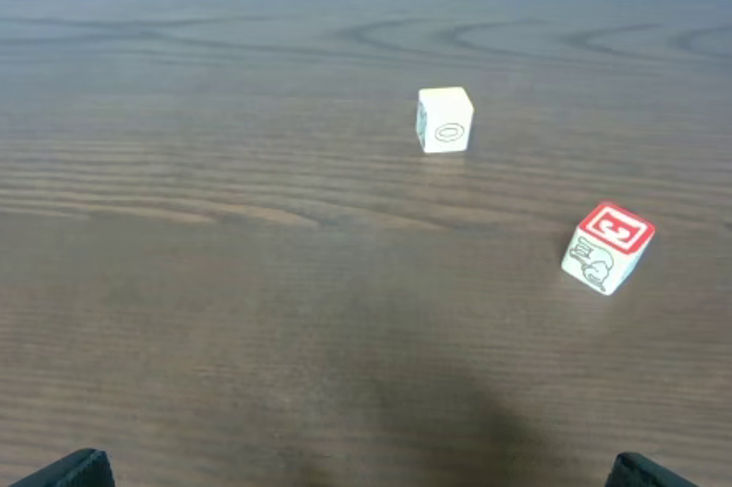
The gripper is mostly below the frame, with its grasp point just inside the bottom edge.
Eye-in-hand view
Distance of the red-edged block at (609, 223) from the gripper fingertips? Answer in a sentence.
Right now, the red-edged block at (609, 223) is 228 mm from the gripper tips.

